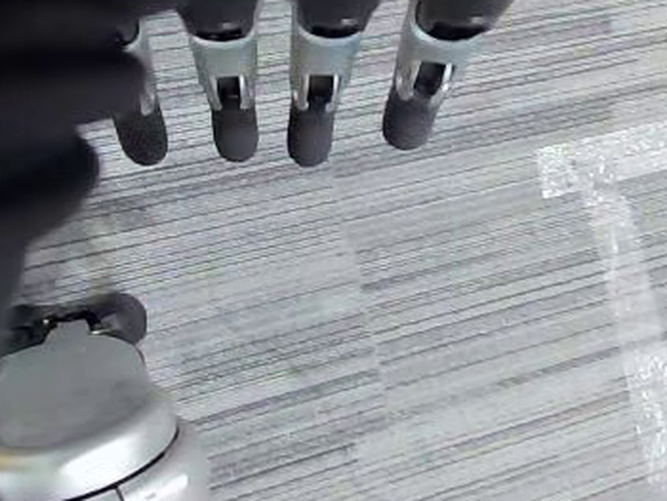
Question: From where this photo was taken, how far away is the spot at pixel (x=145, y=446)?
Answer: The camera is 255 mm from the spot at pixel (x=145, y=446).

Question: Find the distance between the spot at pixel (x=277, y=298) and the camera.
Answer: Around 586 mm.

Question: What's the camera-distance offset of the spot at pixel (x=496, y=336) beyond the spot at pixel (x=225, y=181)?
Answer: 103 mm farther.

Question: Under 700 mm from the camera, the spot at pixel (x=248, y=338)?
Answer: yes

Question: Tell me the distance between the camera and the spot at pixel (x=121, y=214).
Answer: 533 mm or so.

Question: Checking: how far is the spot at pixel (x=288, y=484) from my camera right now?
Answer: About 603 mm.

